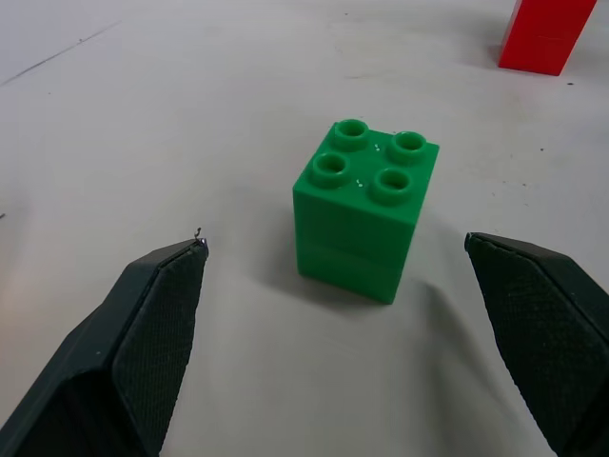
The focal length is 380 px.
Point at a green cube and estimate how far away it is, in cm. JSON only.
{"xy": [366, 208], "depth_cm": 8.9}
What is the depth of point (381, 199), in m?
0.089
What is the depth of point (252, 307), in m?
0.112
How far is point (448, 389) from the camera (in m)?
0.094
